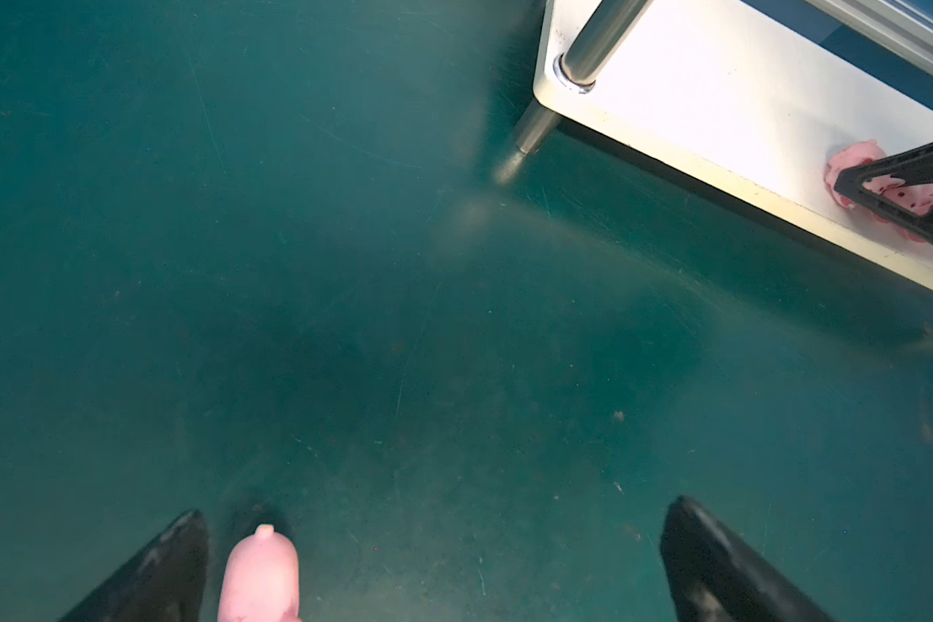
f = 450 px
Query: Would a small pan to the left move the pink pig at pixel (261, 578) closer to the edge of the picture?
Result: no
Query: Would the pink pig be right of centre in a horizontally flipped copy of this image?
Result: yes
